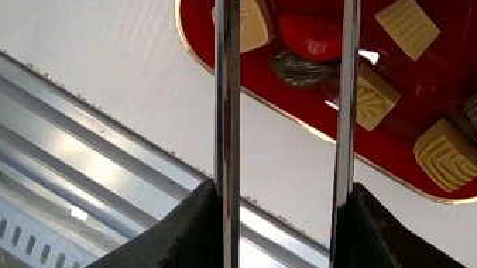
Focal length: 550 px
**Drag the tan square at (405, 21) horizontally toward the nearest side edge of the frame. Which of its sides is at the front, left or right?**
right

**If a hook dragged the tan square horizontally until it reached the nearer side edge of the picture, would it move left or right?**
right

